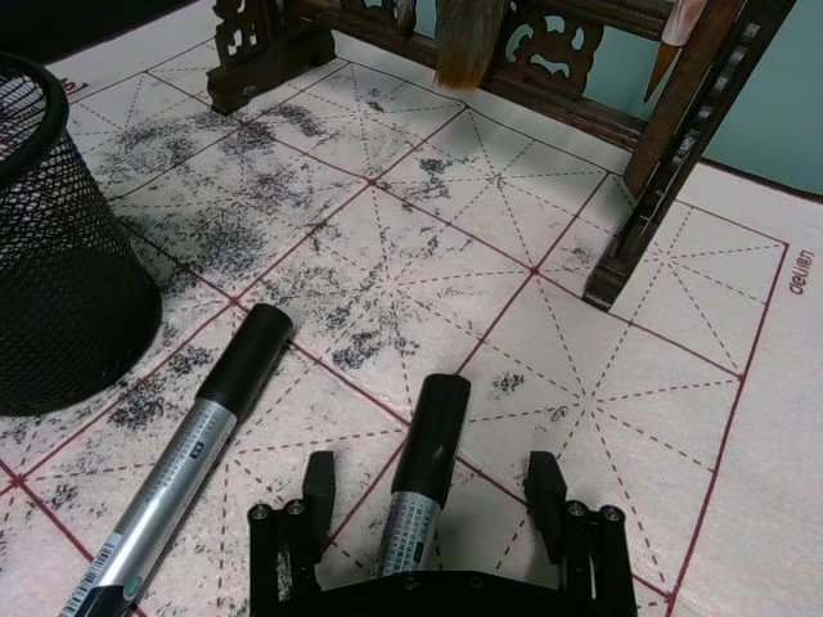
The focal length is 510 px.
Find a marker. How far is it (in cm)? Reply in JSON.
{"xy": [118, 572], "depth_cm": 14.6}
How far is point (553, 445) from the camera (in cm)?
19.0
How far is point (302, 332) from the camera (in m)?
0.217
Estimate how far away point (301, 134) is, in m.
0.302
